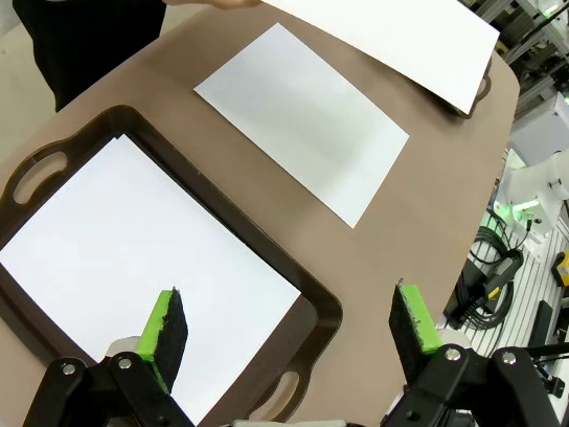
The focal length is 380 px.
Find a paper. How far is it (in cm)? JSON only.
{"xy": [275, 91], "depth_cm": 55.1}
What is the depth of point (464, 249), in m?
0.57
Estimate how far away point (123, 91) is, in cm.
47.0
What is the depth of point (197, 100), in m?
0.50
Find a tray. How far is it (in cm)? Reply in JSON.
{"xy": [308, 327], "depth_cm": 44.0}
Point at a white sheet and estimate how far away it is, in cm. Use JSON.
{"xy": [119, 236], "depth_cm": 40.2}
